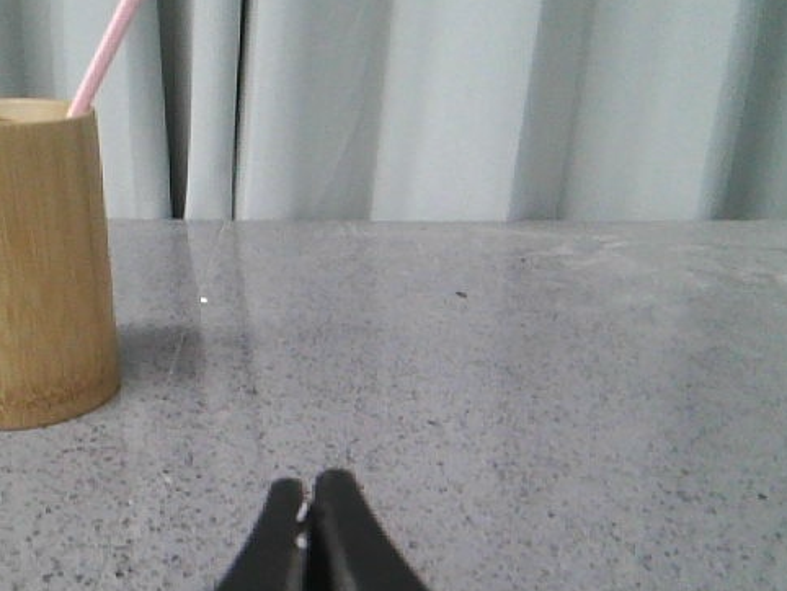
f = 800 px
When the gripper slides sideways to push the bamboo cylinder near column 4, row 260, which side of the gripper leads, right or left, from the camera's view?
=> Left.
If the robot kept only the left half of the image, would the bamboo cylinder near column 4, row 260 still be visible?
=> Yes.
